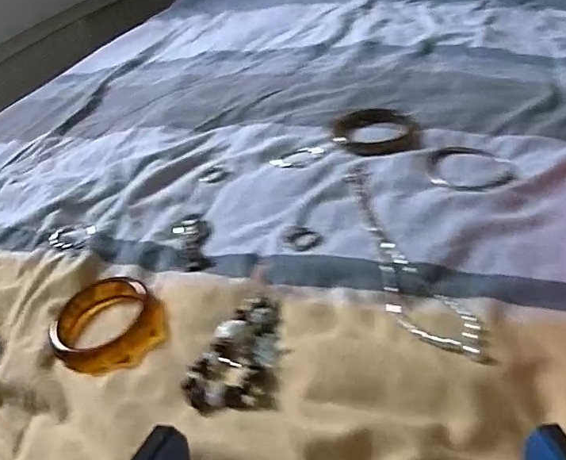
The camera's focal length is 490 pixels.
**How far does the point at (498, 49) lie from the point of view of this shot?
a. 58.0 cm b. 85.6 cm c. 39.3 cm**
a

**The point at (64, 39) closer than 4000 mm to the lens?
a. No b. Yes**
b

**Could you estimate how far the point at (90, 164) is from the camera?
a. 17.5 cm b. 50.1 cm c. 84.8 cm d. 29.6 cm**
b

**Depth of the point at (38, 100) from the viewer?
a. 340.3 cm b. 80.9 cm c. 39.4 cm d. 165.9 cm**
b

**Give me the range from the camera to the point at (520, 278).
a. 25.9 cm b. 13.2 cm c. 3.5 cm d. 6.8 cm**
a

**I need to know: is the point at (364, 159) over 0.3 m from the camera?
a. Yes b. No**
a

